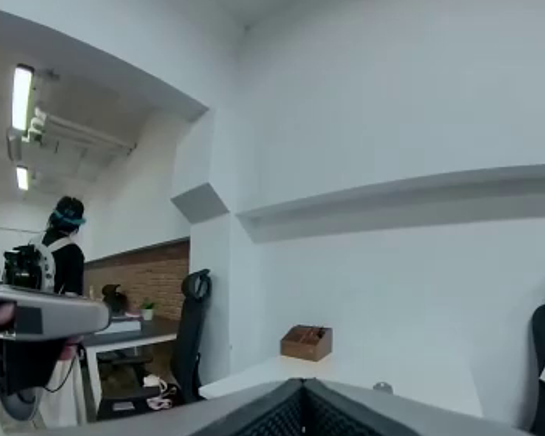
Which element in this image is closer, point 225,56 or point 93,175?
point 225,56

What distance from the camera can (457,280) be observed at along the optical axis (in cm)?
71.6

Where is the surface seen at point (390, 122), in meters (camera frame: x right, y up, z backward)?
(0.466, 0.405, -0.876)

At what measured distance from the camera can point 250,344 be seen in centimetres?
119.1

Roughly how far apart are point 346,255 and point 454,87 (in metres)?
0.86

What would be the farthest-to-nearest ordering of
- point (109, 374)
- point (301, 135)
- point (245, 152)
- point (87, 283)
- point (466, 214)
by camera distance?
point (87, 283), point (109, 374), point (245, 152), point (301, 135), point (466, 214)

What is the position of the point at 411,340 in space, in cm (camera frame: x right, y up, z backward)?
(56.7, -48.9, -76.3)

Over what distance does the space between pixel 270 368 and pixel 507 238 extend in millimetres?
1069

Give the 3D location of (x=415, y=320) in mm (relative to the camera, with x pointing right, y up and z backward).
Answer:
(581, -402, -776)

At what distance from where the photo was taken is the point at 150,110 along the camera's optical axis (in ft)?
9.64

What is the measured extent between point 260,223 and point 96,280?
3901 millimetres

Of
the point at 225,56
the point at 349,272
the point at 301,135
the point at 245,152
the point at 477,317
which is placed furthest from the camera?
the point at 225,56

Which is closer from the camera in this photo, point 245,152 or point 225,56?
point 245,152

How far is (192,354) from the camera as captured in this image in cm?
96.0

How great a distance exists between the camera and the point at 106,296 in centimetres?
265.4

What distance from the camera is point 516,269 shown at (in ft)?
1.92

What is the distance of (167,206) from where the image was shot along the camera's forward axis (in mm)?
1995

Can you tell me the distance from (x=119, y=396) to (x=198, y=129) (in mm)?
1478

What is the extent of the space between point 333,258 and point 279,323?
472 mm

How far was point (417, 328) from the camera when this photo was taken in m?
0.76

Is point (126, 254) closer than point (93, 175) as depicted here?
Yes

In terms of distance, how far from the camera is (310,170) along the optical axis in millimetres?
1068

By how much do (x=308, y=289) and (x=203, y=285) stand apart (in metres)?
0.58
